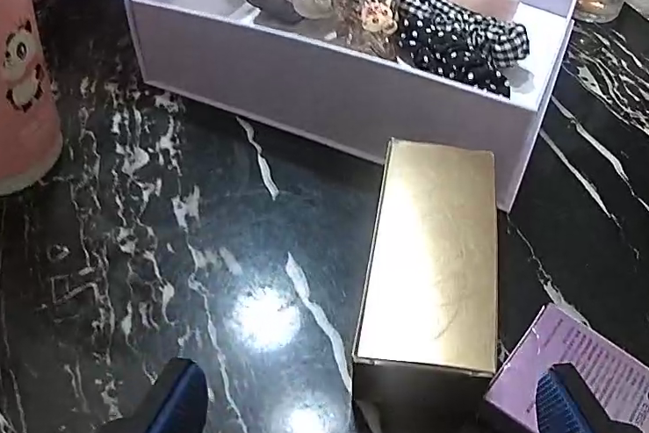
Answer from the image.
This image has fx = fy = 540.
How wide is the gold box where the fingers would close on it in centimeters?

approx. 4.3 centimeters

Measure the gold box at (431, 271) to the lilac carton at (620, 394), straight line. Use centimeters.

approx. 8.5 centimeters

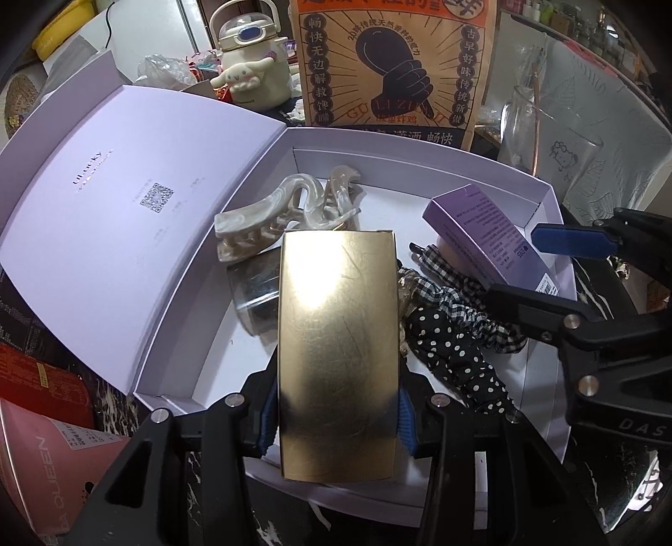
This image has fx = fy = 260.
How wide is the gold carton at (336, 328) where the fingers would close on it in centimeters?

approx. 4.4 centimeters

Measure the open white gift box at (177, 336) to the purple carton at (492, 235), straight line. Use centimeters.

approx. 18.8 centimeters

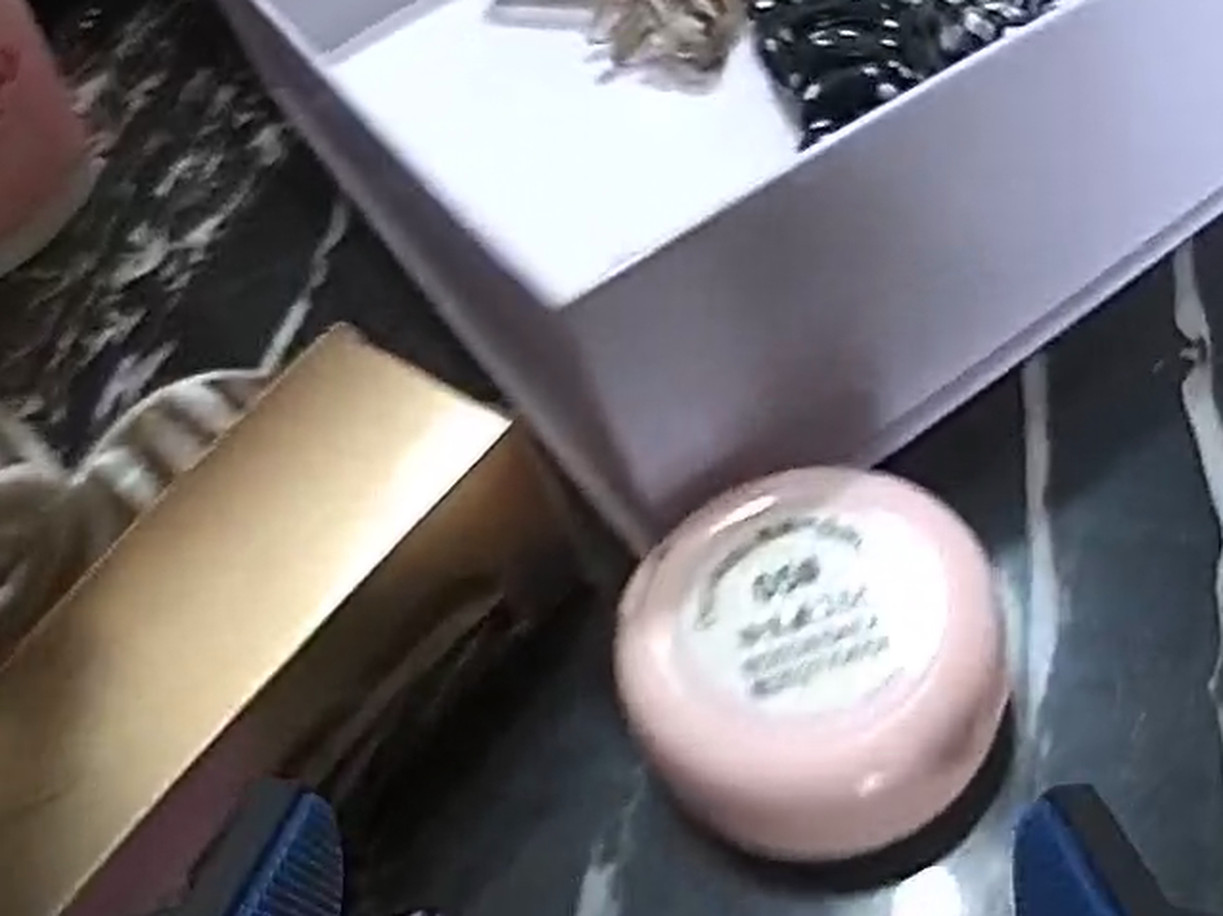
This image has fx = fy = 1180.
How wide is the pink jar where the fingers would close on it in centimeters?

approx. 4.8 centimeters

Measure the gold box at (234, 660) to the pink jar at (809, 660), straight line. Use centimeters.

approx. 7.1 centimeters

